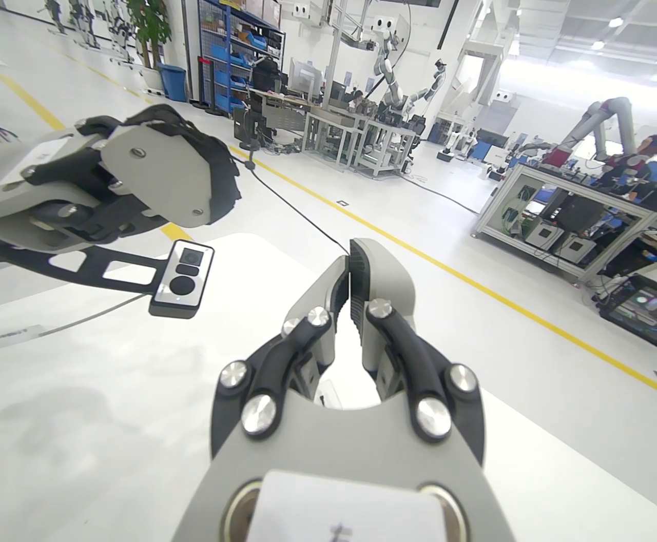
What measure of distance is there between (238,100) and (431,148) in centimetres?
477.8

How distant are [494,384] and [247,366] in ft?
5.222

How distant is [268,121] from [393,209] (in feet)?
8.020

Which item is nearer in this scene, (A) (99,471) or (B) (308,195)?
(A) (99,471)

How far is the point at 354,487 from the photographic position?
0.150ft

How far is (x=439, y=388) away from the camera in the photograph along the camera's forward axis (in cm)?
6.2

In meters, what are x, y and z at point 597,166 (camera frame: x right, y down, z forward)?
(2.983, -1.047, 2.740)

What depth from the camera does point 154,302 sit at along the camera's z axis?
0.189m

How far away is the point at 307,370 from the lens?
0.252 feet

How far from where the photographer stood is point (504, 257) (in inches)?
103.38

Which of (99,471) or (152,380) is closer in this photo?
(99,471)

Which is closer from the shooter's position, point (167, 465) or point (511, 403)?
point (167, 465)

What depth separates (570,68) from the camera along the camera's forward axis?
177.63 inches

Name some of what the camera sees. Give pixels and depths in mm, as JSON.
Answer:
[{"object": "metal-framed workstation", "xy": [544, 225], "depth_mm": 2513}, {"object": "leafy plant", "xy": [148, 22], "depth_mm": 3662}]

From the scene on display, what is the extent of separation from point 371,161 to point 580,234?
287.0 cm

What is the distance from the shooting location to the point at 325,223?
86.39 inches

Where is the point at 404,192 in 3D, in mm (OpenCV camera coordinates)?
(893, -967, 3644)

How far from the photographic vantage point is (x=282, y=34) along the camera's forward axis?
4186mm
